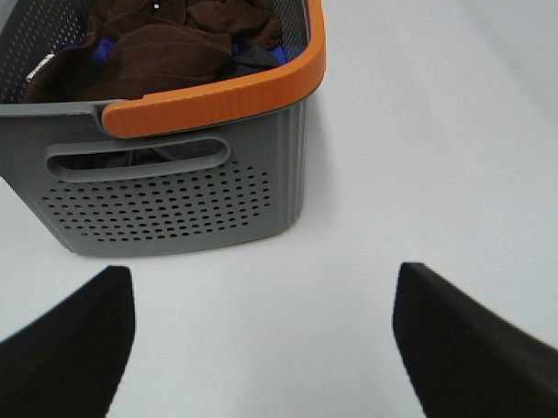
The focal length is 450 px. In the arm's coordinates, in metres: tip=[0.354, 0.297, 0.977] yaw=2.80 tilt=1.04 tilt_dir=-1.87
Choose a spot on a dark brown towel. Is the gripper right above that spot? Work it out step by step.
Dark brown towel: pixel (159, 57)
Spot straight below the gripper: below the picture
Gap right in the picture ≈ -0.099 m
Gap up in the picture ≈ 0.286 m
Picture right, in the arm's axes = (cos(yaw), sin(yaw)) = (cos(2.80), sin(2.80)) = (-0.942, 0.335)
Picture up, in the arm's axes = (-sin(yaw), cos(yaw)) = (-0.335, -0.942)
Move = gap right × picture right + gap up × picture up = -0.099 × (-0.942, 0.335) + 0.286 × (-0.335, -0.942) = (-0.003, -0.303) m
New position = tip + move = (0.354, 0.297) + (-0.003, -0.303) = (0.351, -0.006) m
Length of the move = √((-0.003)² + (-0.303)²) = 0.303 m
Lined up (within 0.02 m)? 0.303 ≥ 0.02, so no
